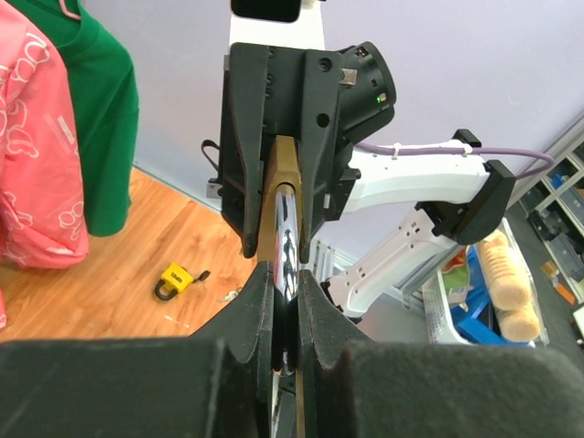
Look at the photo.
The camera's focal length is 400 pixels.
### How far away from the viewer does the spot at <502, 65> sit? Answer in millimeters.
681 millimeters

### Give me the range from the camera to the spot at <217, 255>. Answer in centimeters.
77.1 centimeters

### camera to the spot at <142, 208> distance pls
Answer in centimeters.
76.1 centimeters

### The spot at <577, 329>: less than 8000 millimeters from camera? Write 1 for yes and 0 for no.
1

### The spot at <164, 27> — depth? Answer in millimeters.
736 millimeters

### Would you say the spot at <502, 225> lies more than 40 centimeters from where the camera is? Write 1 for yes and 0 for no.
1

